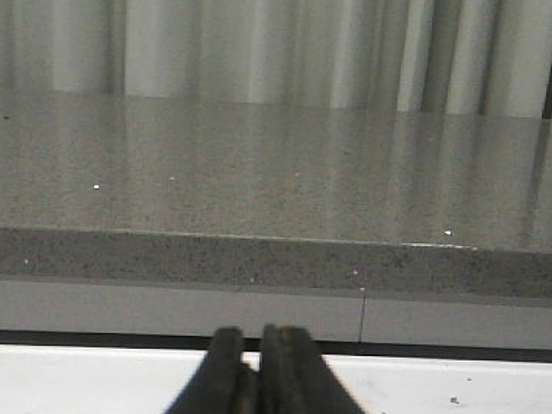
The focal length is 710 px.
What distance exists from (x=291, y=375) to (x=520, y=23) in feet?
3.587

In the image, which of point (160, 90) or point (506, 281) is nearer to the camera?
point (506, 281)

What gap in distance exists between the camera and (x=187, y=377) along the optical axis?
516 mm

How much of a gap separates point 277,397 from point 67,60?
3.418 ft

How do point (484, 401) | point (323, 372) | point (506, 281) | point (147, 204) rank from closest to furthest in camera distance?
point (323, 372) → point (484, 401) → point (506, 281) → point (147, 204)

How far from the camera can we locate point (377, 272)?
0.539m

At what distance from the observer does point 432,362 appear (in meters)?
0.557

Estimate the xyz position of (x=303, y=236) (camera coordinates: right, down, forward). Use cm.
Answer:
(2.1, 2.2, 53.3)

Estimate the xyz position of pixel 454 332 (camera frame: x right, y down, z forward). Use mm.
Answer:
(141, 99, 566)

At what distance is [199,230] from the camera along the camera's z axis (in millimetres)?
533

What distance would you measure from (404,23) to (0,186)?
2.221ft

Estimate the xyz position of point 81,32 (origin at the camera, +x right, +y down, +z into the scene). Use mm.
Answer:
(-284, -256, 1044)

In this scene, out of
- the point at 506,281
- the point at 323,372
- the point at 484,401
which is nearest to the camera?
the point at 323,372

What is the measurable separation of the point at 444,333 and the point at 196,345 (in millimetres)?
196

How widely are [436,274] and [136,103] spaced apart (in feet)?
2.053

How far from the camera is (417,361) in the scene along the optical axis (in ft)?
1.831

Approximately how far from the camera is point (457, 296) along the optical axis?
54.9 centimetres

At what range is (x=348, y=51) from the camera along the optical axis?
1.090 meters

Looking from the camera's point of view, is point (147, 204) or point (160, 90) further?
point (160, 90)

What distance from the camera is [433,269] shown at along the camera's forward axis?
53.9cm

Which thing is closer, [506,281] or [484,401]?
[484,401]

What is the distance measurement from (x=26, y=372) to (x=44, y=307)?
55mm

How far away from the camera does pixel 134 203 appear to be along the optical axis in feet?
1.927
